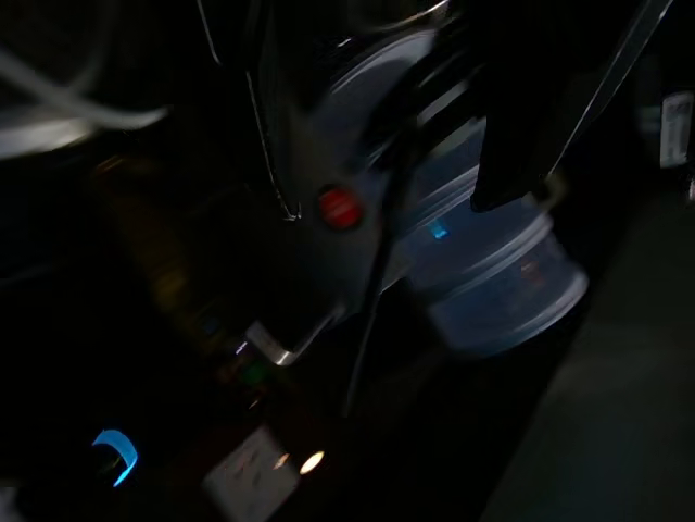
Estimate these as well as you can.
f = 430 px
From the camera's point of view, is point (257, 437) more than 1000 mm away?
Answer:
No
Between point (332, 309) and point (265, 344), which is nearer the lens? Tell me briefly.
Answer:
Point (265, 344), it seems.
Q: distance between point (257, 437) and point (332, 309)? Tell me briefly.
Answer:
Roughly 214 mm in a straight line.
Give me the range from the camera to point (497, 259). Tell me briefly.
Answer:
549 mm or so.
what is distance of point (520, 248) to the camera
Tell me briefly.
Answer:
The depth is 547 mm.
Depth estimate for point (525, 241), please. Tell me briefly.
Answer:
It's roughly 548 mm from the lens.
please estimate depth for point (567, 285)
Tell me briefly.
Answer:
Approximately 569 mm.
